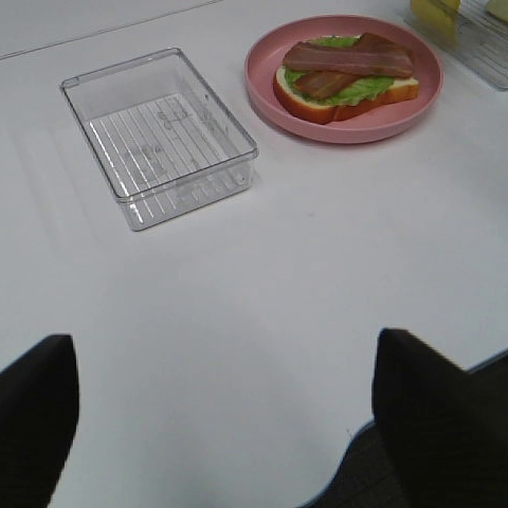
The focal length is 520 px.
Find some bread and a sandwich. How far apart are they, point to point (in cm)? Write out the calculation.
Bread: at (405, 89), depth ~ 55.2 cm
Sandwich: at (332, 78), depth ~ 54.7 cm
Difference in the image plane ~ 7.8 cm
Depth difference = 55.2 - 54.7 = 0.5 cm
Distance = sqrt(difference in the image plane**2 + depth difference**2) = sqrt(7.8**2 + 0.5**2) = 7.8 cm
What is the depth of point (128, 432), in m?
0.353
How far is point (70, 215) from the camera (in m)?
0.482
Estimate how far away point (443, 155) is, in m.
0.515
